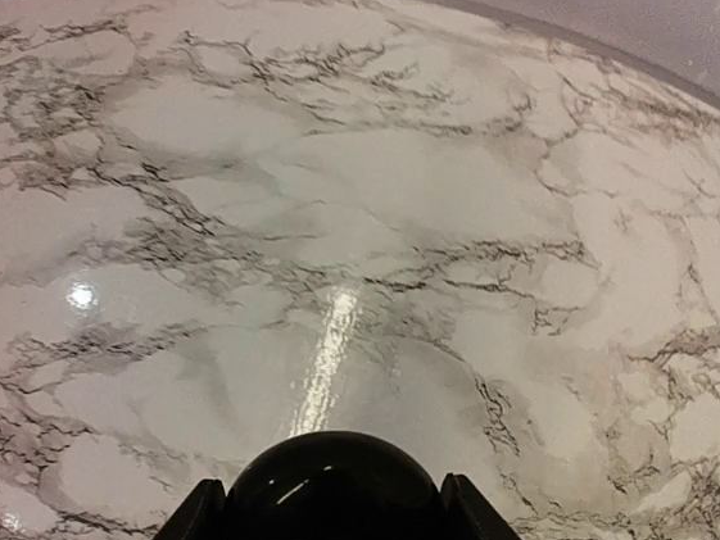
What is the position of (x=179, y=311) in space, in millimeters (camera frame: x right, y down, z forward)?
(-91, 21, 209)

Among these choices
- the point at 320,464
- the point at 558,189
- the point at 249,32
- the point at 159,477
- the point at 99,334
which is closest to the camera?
the point at 320,464

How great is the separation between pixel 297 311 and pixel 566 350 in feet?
0.45

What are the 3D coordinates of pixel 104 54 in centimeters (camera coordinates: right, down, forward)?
(-19.4, -16.8, 27.3)

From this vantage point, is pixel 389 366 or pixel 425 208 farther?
pixel 425 208

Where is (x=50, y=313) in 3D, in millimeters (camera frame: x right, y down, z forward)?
(-174, 24, 205)

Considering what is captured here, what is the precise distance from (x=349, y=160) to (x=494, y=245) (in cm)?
9.1

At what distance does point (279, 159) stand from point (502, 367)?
0.530 feet

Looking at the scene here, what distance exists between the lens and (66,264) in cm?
21.5

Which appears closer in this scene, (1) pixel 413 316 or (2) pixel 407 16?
(1) pixel 413 316

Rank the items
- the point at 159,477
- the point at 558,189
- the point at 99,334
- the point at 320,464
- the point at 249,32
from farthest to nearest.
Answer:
the point at 249,32, the point at 558,189, the point at 99,334, the point at 159,477, the point at 320,464

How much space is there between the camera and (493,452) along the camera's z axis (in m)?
0.19

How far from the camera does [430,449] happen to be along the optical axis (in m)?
0.19

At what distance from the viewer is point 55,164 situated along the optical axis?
23.8 centimetres

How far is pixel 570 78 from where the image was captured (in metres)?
0.27

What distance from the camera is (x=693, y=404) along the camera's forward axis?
7.75 inches

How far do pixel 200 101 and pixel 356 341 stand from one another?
178mm

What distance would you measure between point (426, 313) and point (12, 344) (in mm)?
235

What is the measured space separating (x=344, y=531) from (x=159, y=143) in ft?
0.79

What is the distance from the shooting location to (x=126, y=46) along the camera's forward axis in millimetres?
275

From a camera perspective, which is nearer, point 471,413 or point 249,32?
point 471,413

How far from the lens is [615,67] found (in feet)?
0.91

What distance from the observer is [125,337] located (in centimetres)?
20.3
